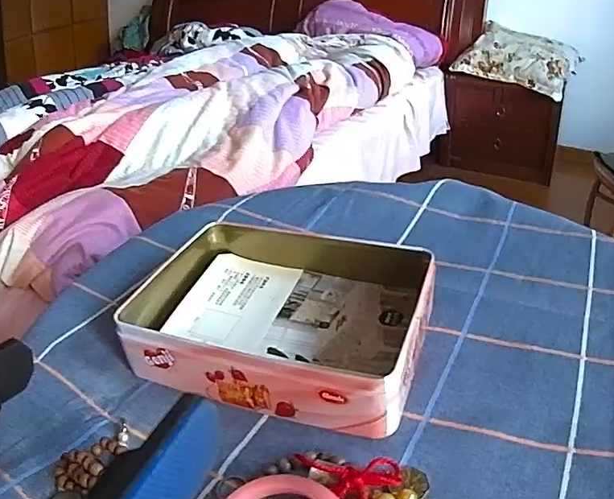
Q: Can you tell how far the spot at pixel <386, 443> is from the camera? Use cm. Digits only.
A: 26.9
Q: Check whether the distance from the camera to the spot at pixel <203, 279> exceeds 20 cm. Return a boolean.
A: true
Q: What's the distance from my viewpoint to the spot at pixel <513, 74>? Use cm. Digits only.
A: 184.3
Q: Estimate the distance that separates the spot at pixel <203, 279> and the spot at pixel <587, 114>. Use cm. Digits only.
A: 231.0
